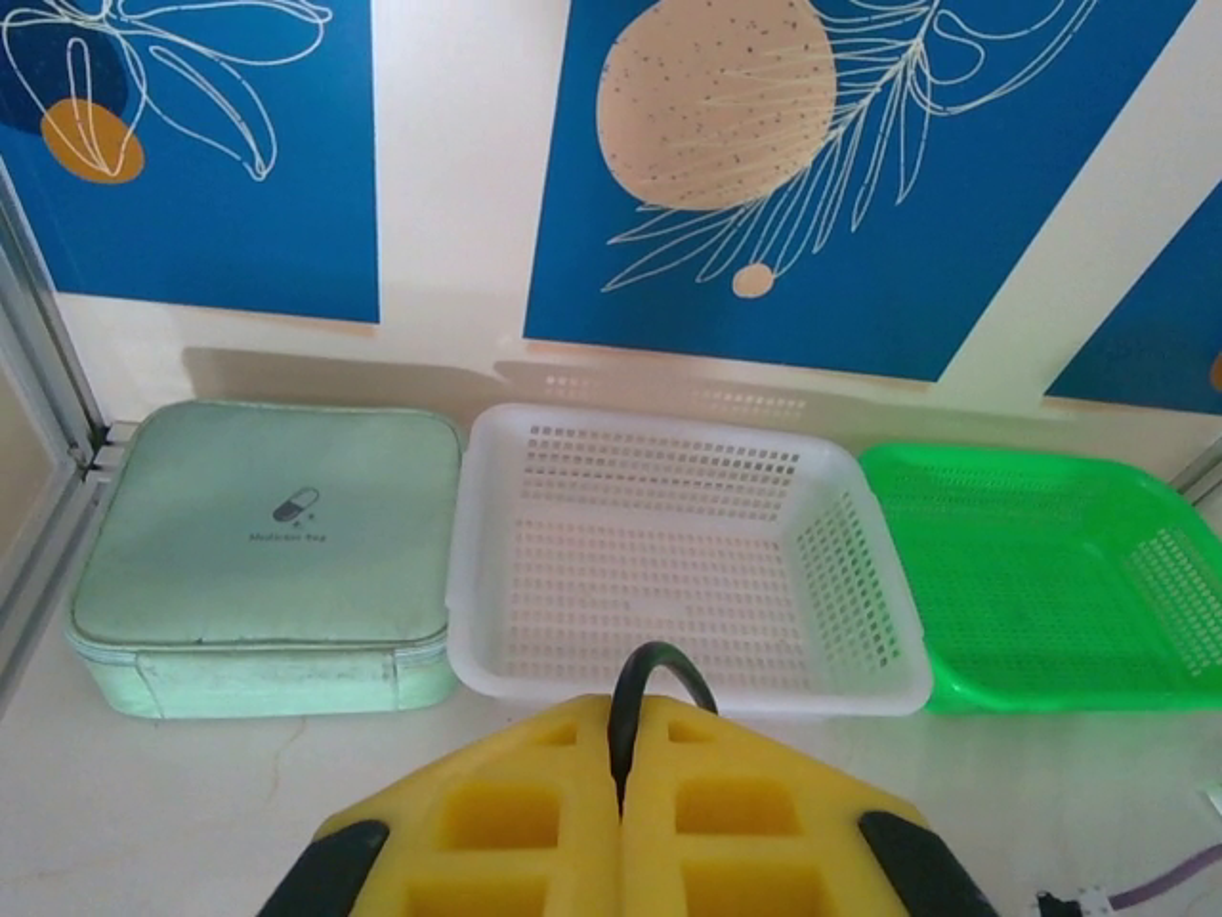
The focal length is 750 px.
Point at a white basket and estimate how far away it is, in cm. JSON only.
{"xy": [613, 533], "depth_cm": 69.4}
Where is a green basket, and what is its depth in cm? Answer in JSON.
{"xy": [1062, 572], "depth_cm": 77.6}
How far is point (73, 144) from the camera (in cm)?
51.2
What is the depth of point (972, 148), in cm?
56.8
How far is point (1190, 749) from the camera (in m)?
0.666
